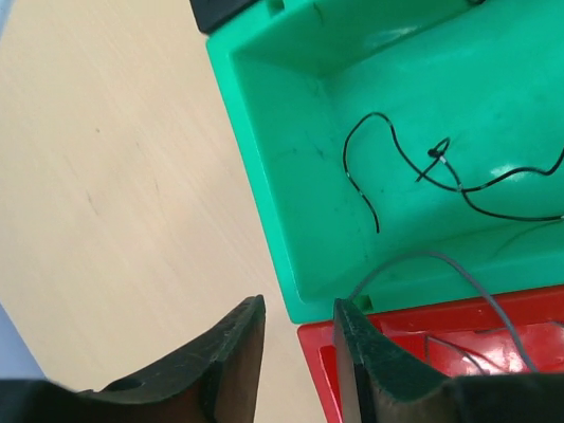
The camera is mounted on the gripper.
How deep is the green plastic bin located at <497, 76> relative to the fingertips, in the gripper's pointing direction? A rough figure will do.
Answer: 0.09 m.
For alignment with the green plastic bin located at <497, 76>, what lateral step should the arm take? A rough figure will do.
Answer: Right by 0.09 m.
